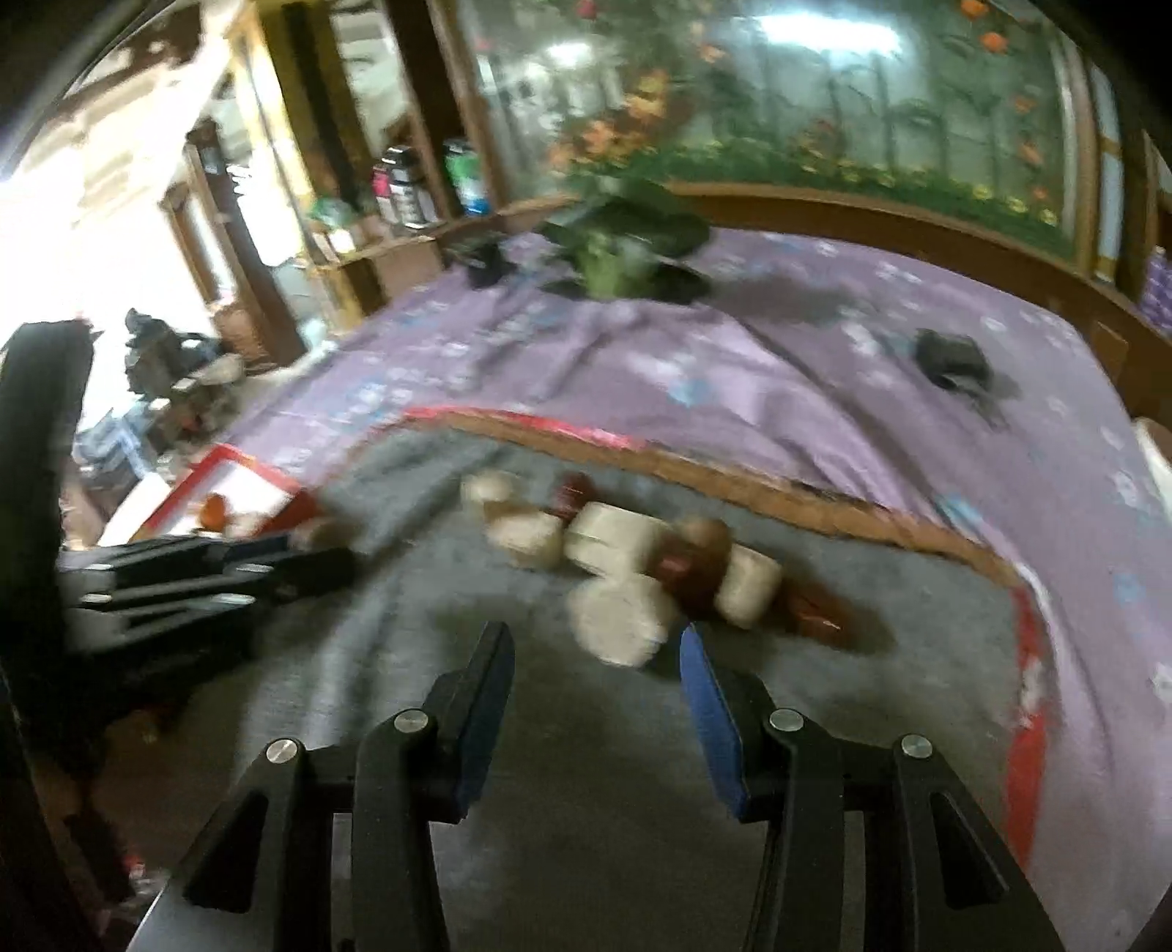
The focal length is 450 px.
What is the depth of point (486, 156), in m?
1.091
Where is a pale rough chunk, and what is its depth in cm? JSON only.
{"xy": [751, 583], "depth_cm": 14.1}
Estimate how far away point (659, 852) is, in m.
0.108
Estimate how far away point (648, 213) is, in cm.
29.7
